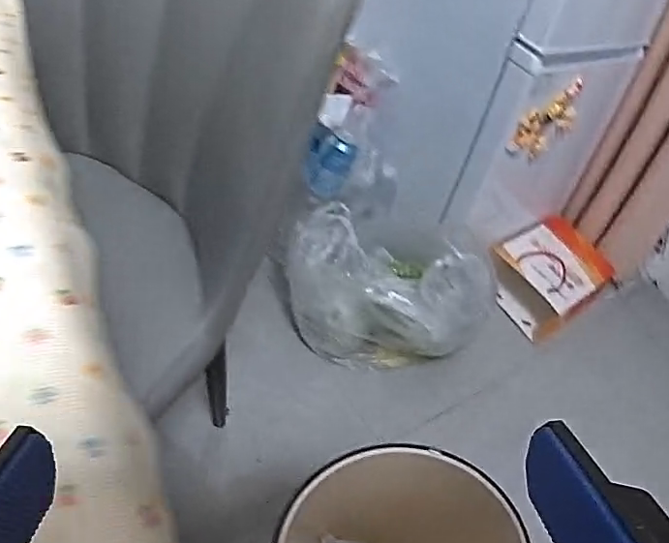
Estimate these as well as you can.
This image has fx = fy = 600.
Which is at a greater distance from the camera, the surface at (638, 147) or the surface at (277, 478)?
the surface at (638, 147)
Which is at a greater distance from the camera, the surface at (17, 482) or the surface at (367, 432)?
the surface at (367, 432)
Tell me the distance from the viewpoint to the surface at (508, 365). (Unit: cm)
118 cm
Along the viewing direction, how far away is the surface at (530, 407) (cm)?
112 cm
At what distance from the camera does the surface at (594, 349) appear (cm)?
127 cm
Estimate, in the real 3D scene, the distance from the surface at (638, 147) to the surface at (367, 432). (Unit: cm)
84 cm
